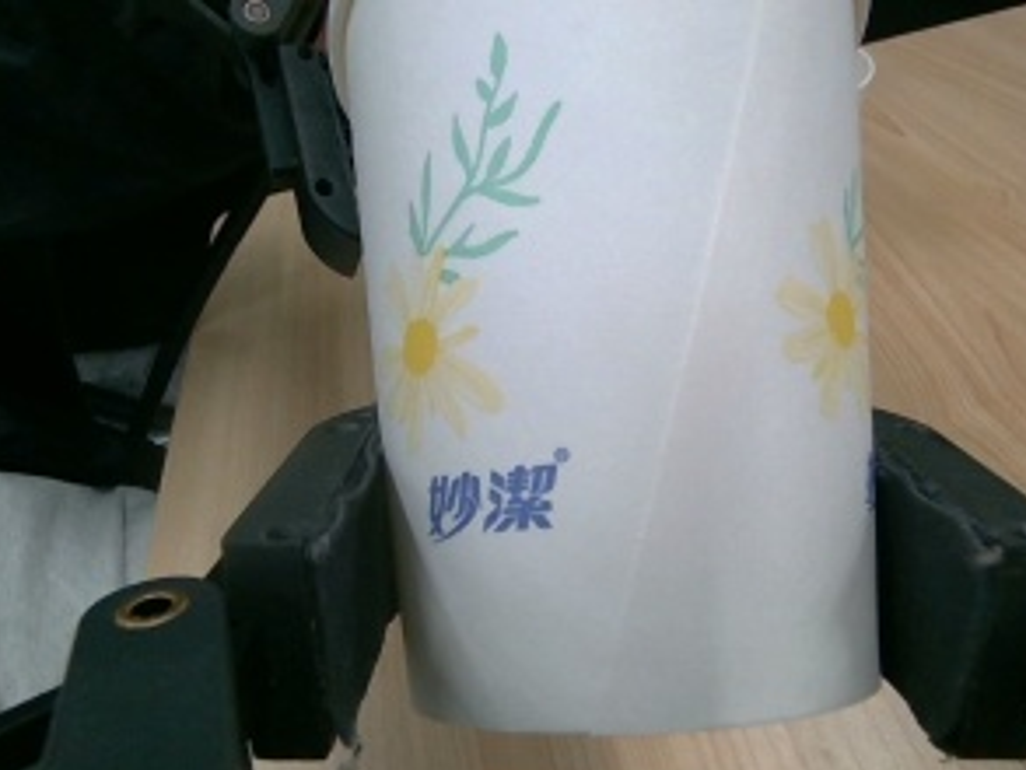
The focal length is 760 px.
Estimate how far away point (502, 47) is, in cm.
6.9
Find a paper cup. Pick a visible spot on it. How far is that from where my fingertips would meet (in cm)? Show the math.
Where the fingertips would meet: pixel (611, 464), depth ≈ 11.2 cm
Paper cup: pixel (607, 145), depth ≈ 6.8 cm
Ahead = object depth − fingertip depth = 6.8 − 11.2 = -4.4 cm
Right of the fingertips ≈ -0.4 cm
Down from the fingertips ≈ -3.1 cm
Total distance = √(ahead² + right² + down²) = √((-4.4)² + (-0.4)² + (-3.1)²) = 5.4 cm
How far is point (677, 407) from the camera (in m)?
0.07
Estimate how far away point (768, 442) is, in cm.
7.1
